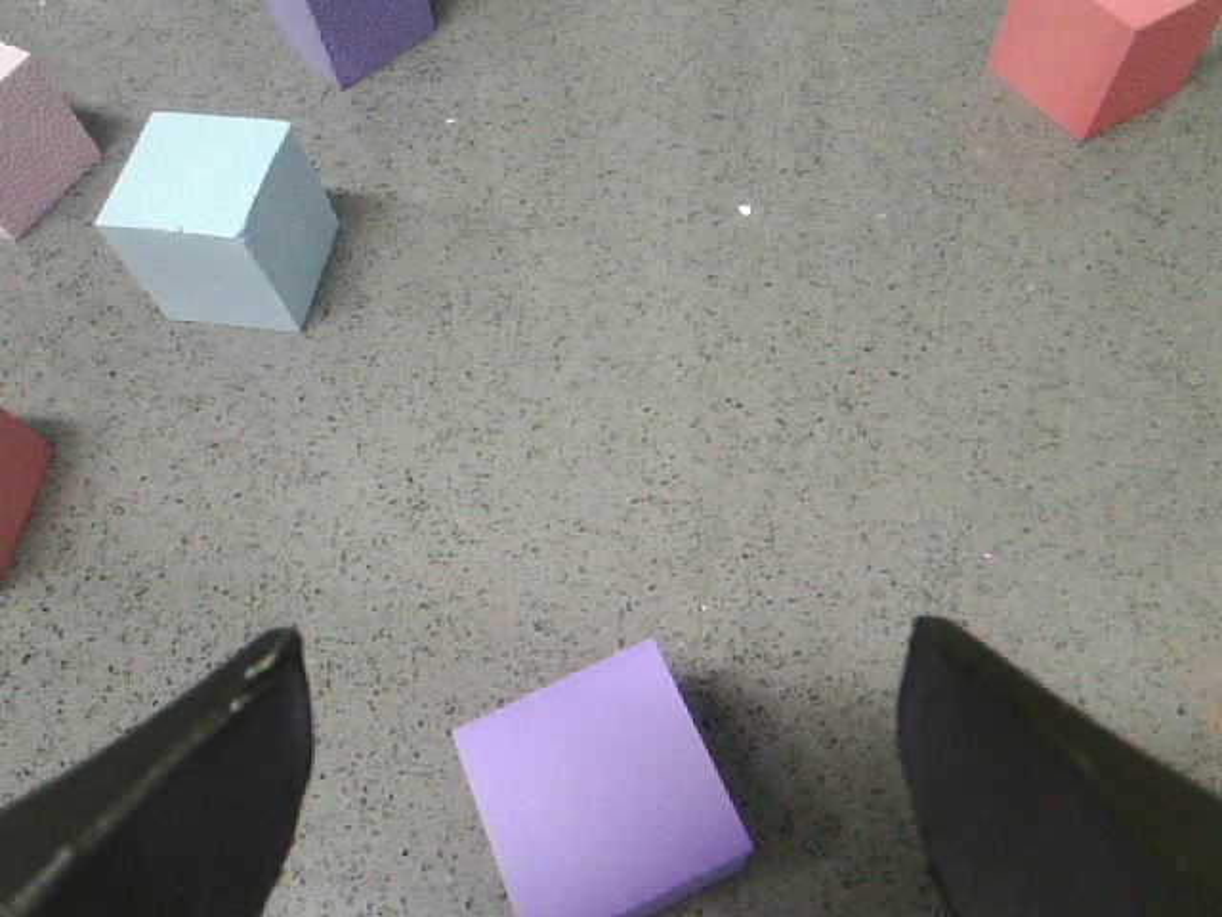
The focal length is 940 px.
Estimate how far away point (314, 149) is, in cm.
44.8
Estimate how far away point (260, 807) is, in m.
0.100
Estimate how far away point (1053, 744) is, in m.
0.085
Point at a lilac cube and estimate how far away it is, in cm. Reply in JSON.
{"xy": [608, 816], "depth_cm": 24.3}
